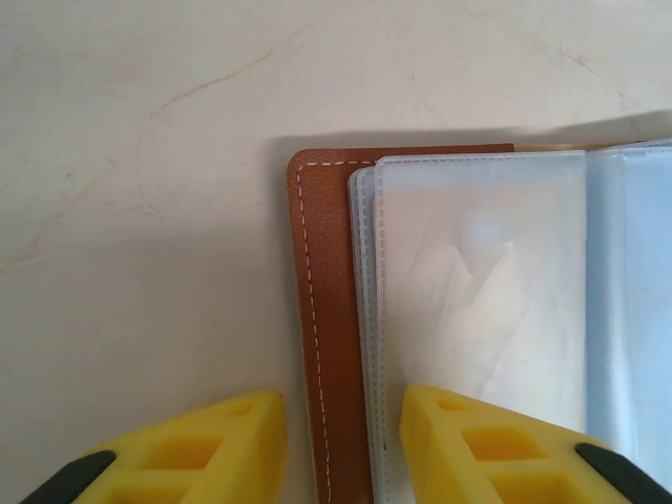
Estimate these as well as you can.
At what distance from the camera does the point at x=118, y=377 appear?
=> around 3.3 in
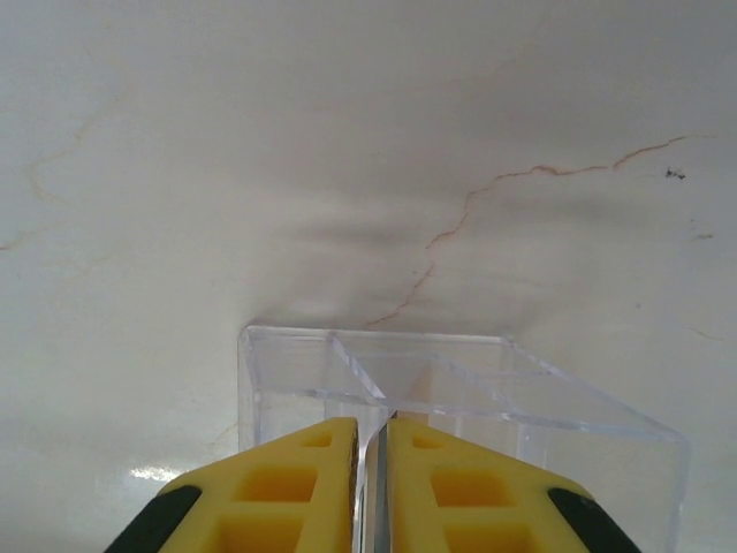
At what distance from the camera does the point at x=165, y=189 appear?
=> around 6.1 in
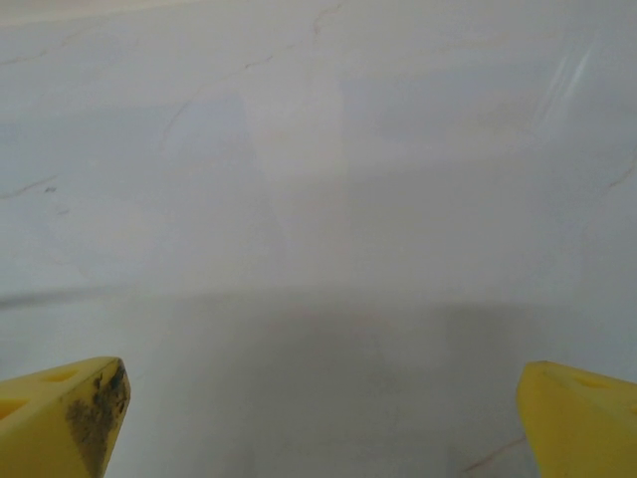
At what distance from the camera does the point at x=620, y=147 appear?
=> around 7.8 in
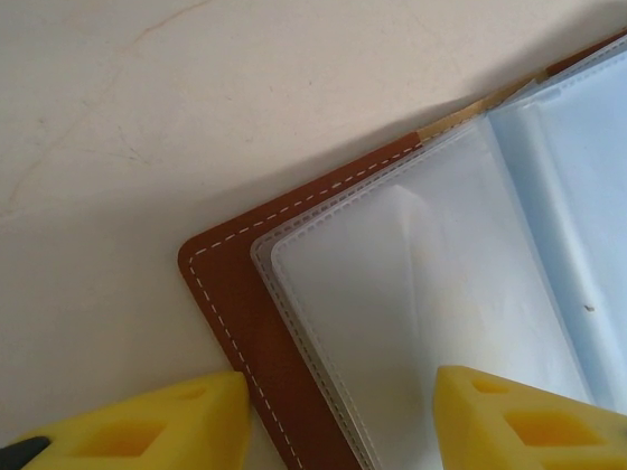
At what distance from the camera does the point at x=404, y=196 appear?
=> around 3.9 in
